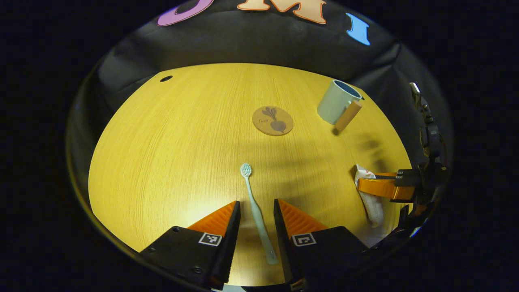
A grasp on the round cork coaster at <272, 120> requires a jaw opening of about 84 mm.
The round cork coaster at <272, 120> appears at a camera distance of 252 mm.
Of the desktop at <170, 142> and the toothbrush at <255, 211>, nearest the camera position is the toothbrush.
